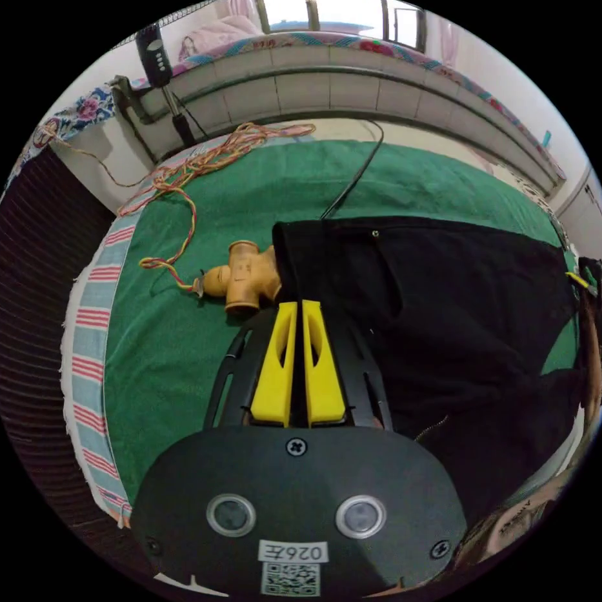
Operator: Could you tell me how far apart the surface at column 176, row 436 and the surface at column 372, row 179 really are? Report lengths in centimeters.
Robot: 45.9
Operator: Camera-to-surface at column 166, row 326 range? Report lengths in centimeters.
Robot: 19.7
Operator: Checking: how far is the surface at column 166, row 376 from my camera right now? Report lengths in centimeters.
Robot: 17.7
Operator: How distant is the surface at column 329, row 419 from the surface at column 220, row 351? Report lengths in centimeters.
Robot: 16.1
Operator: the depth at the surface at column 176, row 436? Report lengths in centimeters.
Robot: 15.2
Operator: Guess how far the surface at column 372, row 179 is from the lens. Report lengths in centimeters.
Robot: 24.2
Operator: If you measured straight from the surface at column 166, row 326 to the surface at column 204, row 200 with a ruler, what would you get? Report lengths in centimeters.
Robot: 21.0
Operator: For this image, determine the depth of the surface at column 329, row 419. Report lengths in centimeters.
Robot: 5.9
